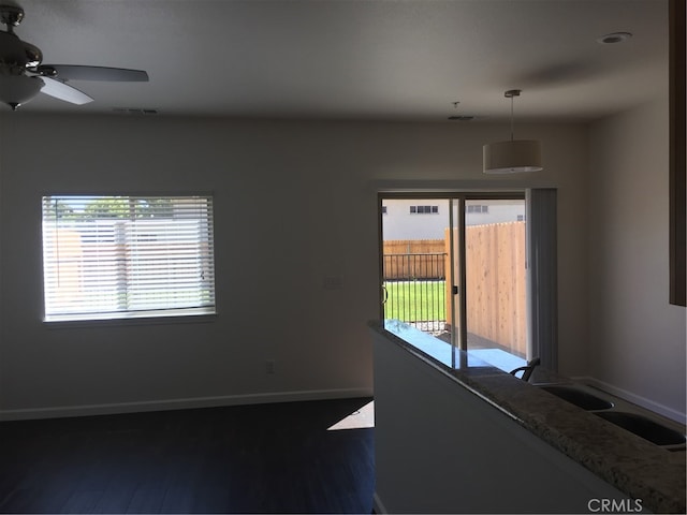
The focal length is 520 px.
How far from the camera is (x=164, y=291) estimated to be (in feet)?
15.5

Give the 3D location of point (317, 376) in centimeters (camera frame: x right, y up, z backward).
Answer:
(-25, -113, -493)

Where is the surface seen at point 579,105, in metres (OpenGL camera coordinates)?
(2.07, 1.34, -4.54)

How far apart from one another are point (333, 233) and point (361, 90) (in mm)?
1492

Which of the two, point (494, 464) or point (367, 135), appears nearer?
point (494, 464)

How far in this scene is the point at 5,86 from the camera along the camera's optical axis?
85.0 inches

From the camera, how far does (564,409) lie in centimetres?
125

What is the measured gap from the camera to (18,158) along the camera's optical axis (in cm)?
444

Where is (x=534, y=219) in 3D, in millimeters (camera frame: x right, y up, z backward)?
(1925, 385, -5211)

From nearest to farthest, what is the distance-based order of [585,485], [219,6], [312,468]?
[585,485], [219,6], [312,468]

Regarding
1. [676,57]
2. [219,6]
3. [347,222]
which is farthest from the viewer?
[347,222]

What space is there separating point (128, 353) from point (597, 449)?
173 inches

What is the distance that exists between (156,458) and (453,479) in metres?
2.58

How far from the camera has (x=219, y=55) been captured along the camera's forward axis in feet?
10.1

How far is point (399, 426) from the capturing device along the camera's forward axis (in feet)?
7.81

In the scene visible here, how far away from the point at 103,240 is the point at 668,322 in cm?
496

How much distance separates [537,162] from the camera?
380 centimetres

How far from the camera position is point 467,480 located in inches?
63.9

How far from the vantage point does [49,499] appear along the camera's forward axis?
3.04 metres

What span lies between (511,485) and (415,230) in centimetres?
396

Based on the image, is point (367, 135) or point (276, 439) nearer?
point (276, 439)

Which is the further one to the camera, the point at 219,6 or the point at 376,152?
the point at 376,152

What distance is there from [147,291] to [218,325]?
2.34 ft
